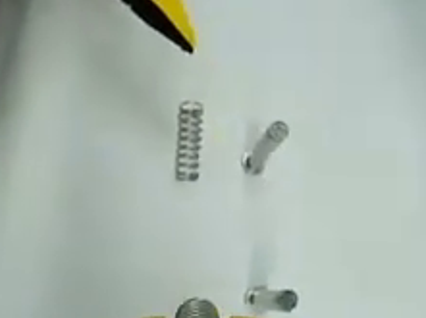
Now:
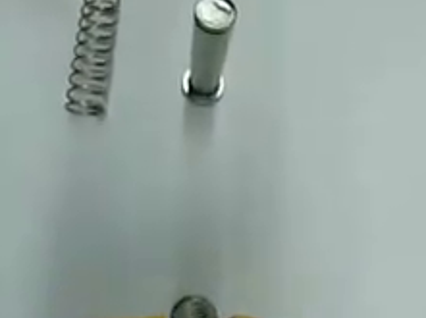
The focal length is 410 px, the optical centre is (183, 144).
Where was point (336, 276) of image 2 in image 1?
[333, 271]
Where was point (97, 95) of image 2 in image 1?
[191, 167]
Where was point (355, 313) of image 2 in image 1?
[346, 293]
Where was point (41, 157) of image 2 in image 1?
[159, 204]
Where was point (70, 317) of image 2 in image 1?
[180, 301]
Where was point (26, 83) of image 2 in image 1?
[144, 158]
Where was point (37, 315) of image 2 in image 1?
[159, 302]
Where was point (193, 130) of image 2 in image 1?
[249, 188]
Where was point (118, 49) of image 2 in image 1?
[202, 138]
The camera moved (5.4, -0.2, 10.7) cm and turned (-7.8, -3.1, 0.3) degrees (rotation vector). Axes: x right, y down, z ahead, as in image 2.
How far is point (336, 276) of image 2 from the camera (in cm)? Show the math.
In image 1: (333, 271)
Lens distortion: too large to triangulate
Depth ≈ 14.4 cm
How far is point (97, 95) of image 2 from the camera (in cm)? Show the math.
In image 1: (191, 167)
Lens distortion: small
With the camera's turn undone = (191, 167) rotated by (7.8, 3.1, -0.3) degrees = (213, 111)
Shift in x = 213 - 97 = 116 px
Pixels from centre = 213 - 183 = 30 px
Depth = (focal length · move right - pixels from centre · move ahead) / shift = (410 · 5.4 - 30 · 10.7) / 116 = (2214 - 321) / 116 = 1893 / 116 = 16.3 cm
